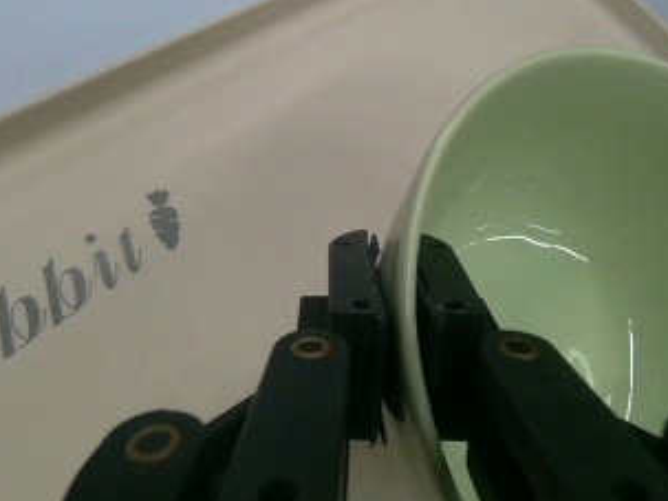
> Answer this for the image: the tray near (201, 146) closer to the camera than the bowl near (618, 257)?
No.
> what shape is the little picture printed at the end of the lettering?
it's shaped like a carrot with a leafy top.
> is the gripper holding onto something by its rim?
yes, its jaws are closed around a rim.
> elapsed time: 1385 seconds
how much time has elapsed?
1385 seconds have elapsed.
> Depth of the surface at (109, 374) from the viewer in m?
0.127 m.
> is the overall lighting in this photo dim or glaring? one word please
dim
> Which one is more in the foreground, the surface at (327, 385) or the surface at (234, 239)?
The surface at (327, 385).
> Is the surface at (109, 56) less than 0.1 m away from where the picture was taken?
No.
